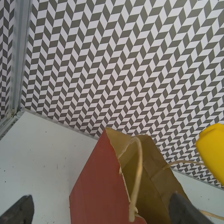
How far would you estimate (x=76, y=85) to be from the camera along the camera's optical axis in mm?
490

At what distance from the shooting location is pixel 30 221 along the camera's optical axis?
0.081 meters

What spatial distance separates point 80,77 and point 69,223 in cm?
39.0

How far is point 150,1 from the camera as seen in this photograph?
0.390 metres

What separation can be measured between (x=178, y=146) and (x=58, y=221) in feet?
1.784

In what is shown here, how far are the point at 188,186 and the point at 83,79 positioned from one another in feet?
2.135

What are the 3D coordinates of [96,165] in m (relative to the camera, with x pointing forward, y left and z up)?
(0.272, 0.030, -0.095)

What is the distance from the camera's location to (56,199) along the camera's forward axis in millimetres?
367

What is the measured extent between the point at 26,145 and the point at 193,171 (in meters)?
0.769

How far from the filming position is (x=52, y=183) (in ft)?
1.280

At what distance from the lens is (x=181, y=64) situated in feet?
1.599

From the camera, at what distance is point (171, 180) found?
275mm

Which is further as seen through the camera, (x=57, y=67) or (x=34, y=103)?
(x=34, y=103)

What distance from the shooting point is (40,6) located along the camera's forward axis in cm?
36.1

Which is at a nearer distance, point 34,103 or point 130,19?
point 130,19

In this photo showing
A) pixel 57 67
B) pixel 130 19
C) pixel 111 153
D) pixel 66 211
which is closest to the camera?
pixel 111 153

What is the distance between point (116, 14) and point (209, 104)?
1.414ft

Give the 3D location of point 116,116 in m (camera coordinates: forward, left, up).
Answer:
(0.571, -0.015, -0.016)

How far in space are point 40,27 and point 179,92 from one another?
1.592 feet

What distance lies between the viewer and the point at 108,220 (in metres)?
0.205

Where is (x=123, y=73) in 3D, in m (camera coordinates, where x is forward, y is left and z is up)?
(0.482, -0.034, 0.119)

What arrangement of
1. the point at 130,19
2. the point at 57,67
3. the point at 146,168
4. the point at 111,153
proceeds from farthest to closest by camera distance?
1. the point at 57,67
2. the point at 130,19
3. the point at 146,168
4. the point at 111,153
